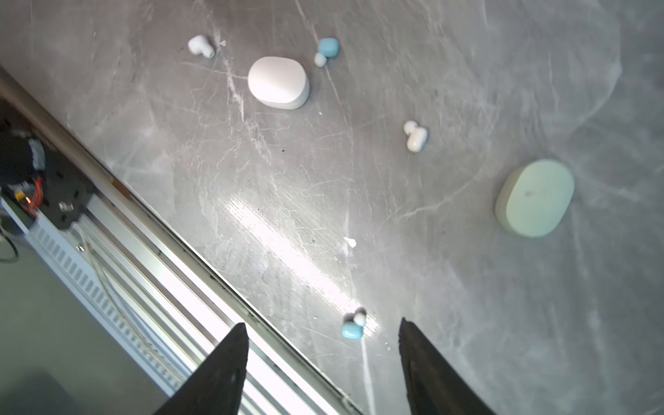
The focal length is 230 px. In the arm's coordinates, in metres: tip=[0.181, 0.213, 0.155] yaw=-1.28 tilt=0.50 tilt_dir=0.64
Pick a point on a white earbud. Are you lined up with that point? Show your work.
White earbud: pixel (199, 45)
Spot straight below the gripper: (351, 257)
Error right in the image: about -0.165 m
Error up in the image: about 0.208 m
Image right, in the arm's axes = (cos(yaw), sin(yaw)) = (cos(-1.28), sin(-1.28)) = (0.287, -0.958)
Image up, in the arm's axes = (-sin(yaw), cos(yaw)) = (0.958, 0.287)
Move = error right * image right + error up * image up = -0.165 * (0.287, -0.958) + 0.208 * (0.958, 0.287) = (0.152, 0.218) m
New position = tip + move = (0.181, 0.213) + (0.152, 0.218) = (0.333, 0.431) m
Distance to move = sqrt(0.152^2 + 0.218^2) = 0.266 m
Lined up (within 0.02 m)? 0.266 >= 0.02, so no
